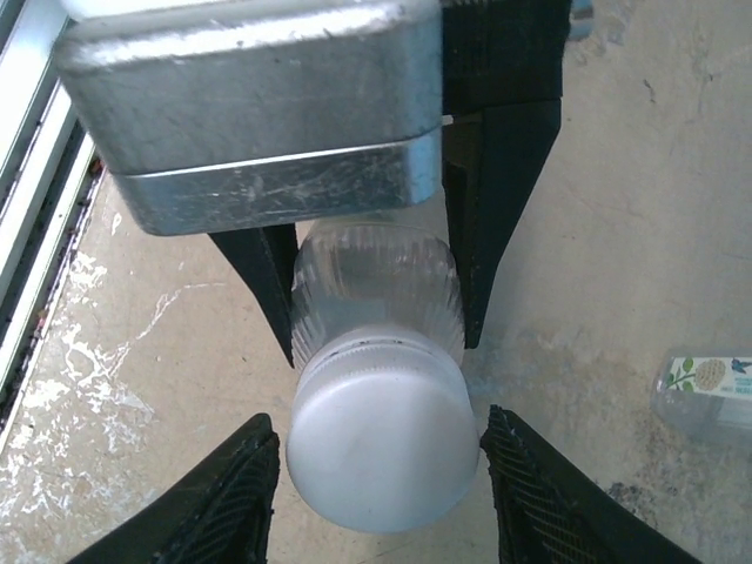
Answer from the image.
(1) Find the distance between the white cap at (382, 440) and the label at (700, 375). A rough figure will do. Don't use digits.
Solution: thirty-two centimetres
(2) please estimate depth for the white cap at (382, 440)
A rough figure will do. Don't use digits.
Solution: nine centimetres
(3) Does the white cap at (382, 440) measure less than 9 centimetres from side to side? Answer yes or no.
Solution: yes
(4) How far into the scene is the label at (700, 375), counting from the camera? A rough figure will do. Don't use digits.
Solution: thirty-two centimetres
